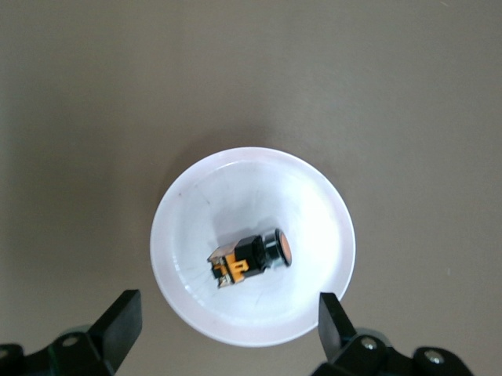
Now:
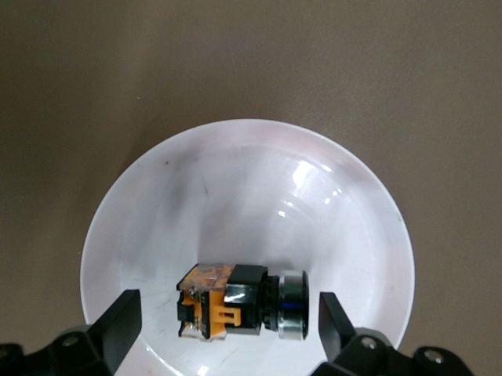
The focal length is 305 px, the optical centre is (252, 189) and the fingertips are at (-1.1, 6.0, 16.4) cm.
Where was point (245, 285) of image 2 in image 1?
[244, 247]
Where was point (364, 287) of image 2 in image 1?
[321, 227]
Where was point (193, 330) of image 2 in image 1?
[225, 282]
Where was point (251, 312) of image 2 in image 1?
[252, 260]
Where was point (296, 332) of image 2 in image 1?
[280, 263]
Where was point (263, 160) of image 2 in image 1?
[235, 172]
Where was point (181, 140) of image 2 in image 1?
[183, 178]
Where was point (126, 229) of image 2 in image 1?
[171, 240]
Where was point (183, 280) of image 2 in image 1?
[211, 255]
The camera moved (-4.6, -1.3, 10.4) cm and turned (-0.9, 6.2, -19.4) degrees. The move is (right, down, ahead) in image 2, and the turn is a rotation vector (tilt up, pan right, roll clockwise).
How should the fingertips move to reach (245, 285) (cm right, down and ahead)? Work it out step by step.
Match in image 1: (244, 247)
Lens distortion: small
Without the rotation = (244, 247) rotated by (0.9, -6.2, 19.4) degrees = (193, 231)
Disparity in y = 231 - 285 = -54 px
Pixels from centre = 231 - 189 = 42 px
Depth = (focal length * move down - pixels from centre * move ahead) / disparity = (305 * (-1.3) - 42 * 10.4) / (-54) = (-396.5 - 436.8) / (-54) = -833.3 / (-54) = 15.4 cm
Right of the camera = (x - centre x) * depth / focal length = (245 - 252) * 15.4 / 305 = -0.4 cm
Down from the camera = (y - centre y) * depth / focal length = (285 - 189) * 15.4 / 305 = 4.8 cm
From the fingertips = (right, down, depth) - fingertips = (-0.4, 4.8, 15.4) - (-1.1, 6.0, 16.4) = (0.7, -1.2, -1.0) cm
Would the fingertips close on that exact spot? maybe
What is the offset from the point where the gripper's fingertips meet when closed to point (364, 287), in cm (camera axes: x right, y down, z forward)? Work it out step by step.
Match in image 1: (321, 227)
Lens distortion: small
Without the rotation = (321, 227) rotated by (0.9, -6.2, 19.4) degrees = (272, 237)
Disparity in x = 272 - 364 = -92 px
Pixels from centre = 272 - 252 = 20 px
Depth = (focal length * move right - pixels from centre * move ahead) / disparity = (305 * (-4.6) - 20 * 10.4) / (-92) = (-1403 - 208) / (-92) = -1611 / (-92) = 17.5 cm
Right of the camera = (x - centre x) * depth / focal length = (364 - 252) * 17.5 / 305 = 6.4 cm
Down from the camera = (y - centre y) * depth / focal length = (287 - 189) * 17.5 / 305 = 5.6 cm
From the fingertips = (right, down, depth) - fingertips = (6.4, 5.6, 17.5) - (-1.1, 6.0, 16.4) = (7.5, -0.4, 1.1) cm
Would the fingertips close on that exact spot? no
